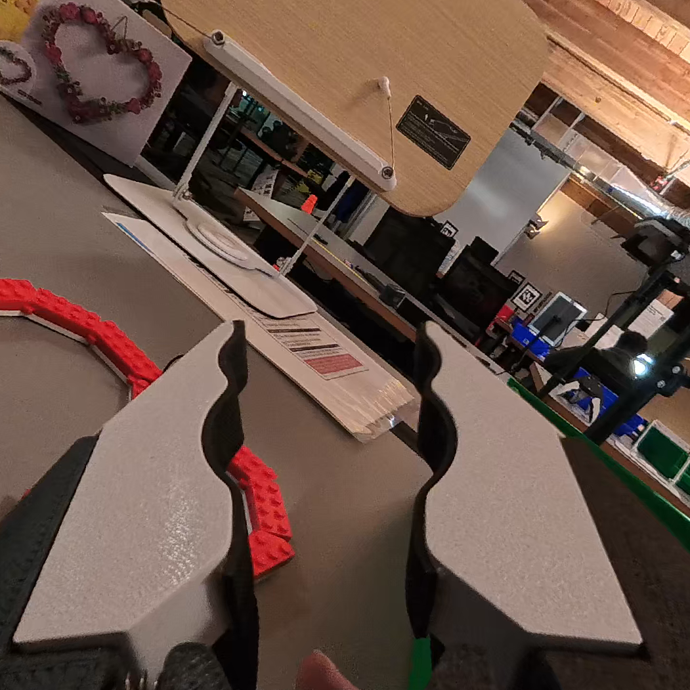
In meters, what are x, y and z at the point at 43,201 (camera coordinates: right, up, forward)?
(-0.219, 0.101, 0.385)

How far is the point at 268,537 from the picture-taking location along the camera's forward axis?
8.38 inches

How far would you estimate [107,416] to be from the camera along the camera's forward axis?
235 mm

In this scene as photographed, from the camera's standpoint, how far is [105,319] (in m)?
0.305

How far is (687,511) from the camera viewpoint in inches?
59.70

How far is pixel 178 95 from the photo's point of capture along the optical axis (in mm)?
4254

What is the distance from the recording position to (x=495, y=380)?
0.110 meters

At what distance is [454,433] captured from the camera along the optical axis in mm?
94

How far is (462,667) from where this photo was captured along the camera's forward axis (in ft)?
0.187

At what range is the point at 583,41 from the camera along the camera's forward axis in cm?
517.4
